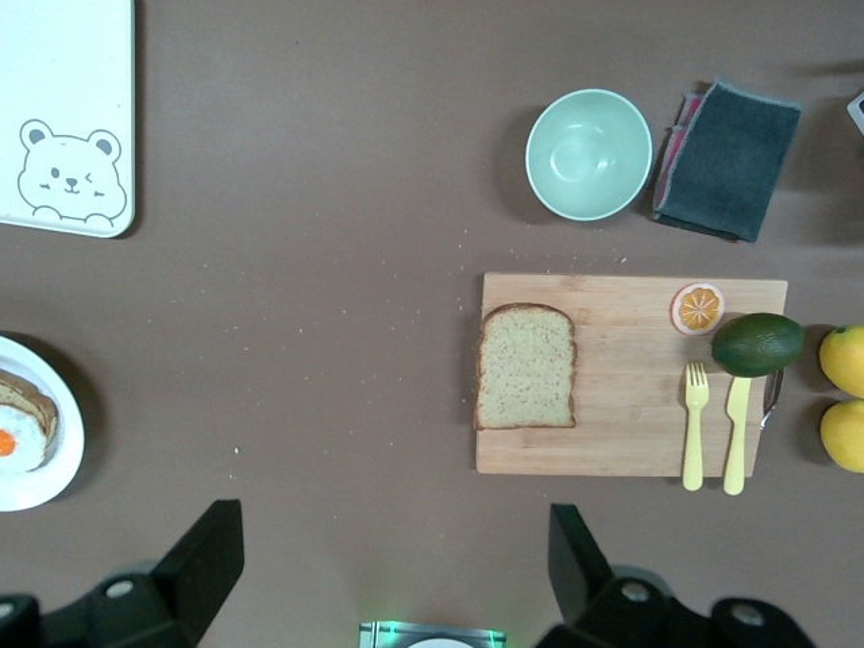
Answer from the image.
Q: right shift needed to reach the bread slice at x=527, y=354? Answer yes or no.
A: yes
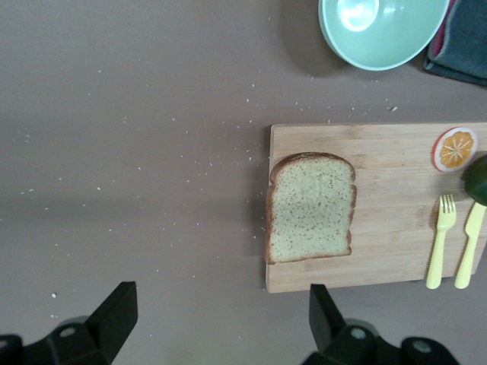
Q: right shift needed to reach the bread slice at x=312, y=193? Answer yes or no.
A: yes
